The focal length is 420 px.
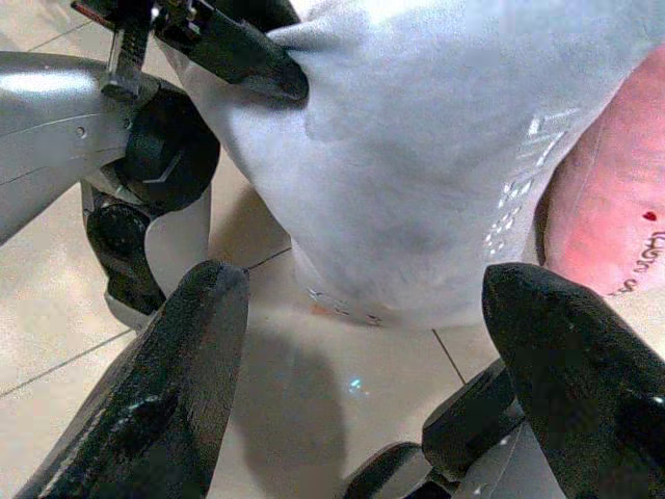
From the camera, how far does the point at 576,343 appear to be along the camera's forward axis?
0.069 metres

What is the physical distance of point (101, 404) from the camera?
58 mm

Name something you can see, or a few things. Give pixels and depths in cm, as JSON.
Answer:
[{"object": "grey pillow", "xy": [436, 156], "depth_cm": 22.3}]

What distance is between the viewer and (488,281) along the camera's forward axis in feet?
0.338

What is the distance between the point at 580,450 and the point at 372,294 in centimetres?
29.1

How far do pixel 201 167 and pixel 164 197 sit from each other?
0.037m

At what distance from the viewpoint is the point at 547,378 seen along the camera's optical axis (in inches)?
3.07

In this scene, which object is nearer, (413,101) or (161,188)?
(413,101)

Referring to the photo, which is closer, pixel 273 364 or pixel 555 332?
pixel 555 332

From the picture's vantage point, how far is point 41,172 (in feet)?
0.774

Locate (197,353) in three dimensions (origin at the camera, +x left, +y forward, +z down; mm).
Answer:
(21, 68, 17)

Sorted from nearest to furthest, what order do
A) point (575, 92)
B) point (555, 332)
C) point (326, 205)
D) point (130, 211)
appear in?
point (555, 332) < point (575, 92) < point (326, 205) < point (130, 211)

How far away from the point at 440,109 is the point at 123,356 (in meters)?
0.181

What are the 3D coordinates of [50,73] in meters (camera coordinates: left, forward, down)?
(0.156, 0.236, -0.096)

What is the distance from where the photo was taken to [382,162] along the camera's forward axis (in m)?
0.235

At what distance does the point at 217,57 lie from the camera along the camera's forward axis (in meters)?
0.176

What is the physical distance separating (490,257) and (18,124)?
30.4 centimetres

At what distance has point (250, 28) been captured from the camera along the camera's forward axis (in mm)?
178
